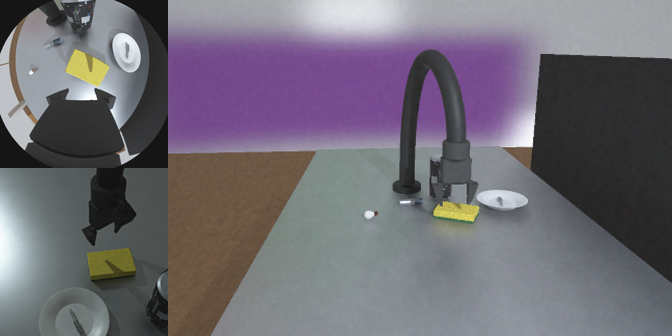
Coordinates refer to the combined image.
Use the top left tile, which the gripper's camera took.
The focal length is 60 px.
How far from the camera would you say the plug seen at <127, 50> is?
approx. 12.2 centimetres
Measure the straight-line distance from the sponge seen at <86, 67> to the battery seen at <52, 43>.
approx. 13.5 centimetres
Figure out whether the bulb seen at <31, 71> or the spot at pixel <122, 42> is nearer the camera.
the spot at pixel <122, 42>
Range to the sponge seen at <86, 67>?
approx. 14.0 centimetres
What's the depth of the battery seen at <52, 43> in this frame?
approx. 11.8 centimetres
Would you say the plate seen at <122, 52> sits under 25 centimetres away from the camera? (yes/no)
yes
